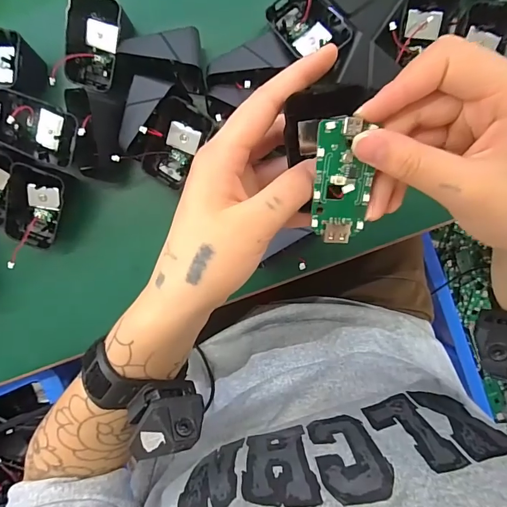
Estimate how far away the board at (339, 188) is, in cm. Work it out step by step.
Opposite edges: (349, 116), (339, 243)
True size ~ 6.6 cm
Size in pixels = sqrt((349 - 339)**2 + (243 - 116)**2) = 127 px
Focal length ~ 400 px
Distance = focal length * true size / size in pixels = 400 * 6.6 / 127 = 20.8 cm
